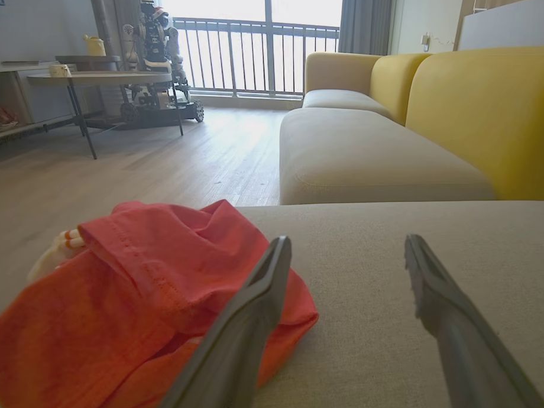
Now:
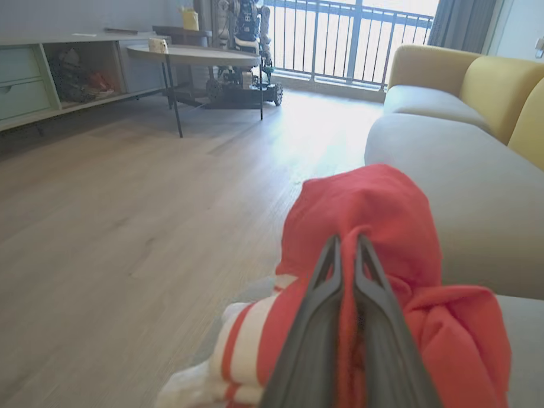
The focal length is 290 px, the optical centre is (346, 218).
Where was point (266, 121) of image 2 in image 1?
[187, 136]
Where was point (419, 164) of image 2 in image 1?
[307, 136]
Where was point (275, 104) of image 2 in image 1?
[196, 121]
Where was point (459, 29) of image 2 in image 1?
[364, 37]
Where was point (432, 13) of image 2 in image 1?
[338, 24]
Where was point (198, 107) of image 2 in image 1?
[112, 129]
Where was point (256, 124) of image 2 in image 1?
[176, 139]
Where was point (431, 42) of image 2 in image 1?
[341, 51]
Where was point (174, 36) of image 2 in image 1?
[79, 64]
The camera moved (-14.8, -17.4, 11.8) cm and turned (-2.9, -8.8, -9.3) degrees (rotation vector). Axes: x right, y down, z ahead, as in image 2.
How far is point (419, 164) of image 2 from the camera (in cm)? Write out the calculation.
In image 1: (307, 136)
Lens distortion: small
Without the rotation = (307, 136) rotated by (2.9, 8.8, 9.3) degrees = (366, 119)
Parallax in x = 366 - 419 = -53 px
Pixels from centre = 366 - 346 = 20 px
Depth = (focal length * move right - pixels from centre * move ahead) / parallax = (290 * (-14.8) - 20 * 11.8) / (-53) = (-4292 - 236) / (-53) = -4528 / (-53) = 85.4 cm
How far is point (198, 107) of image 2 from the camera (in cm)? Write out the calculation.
In image 1: (112, 129)
Lens distortion: too large to triangulate
Depth by eye ~ 236.7 cm
